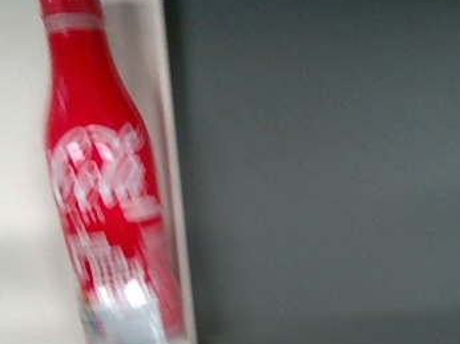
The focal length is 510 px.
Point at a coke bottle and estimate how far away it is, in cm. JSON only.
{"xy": [100, 160], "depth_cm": 24.3}
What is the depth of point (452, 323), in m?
0.31
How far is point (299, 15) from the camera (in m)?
0.27
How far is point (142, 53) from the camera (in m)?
0.27
